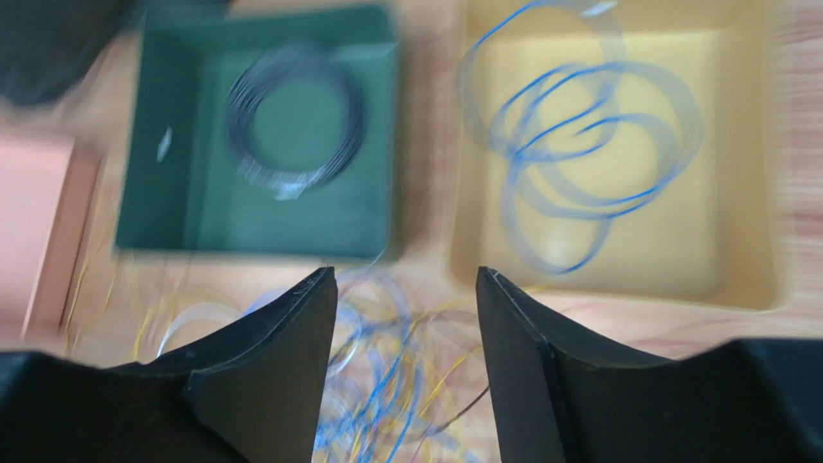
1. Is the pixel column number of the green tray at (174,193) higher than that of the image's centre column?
no
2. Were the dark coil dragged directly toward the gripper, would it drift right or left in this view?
right
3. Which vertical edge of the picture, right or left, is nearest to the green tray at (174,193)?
left
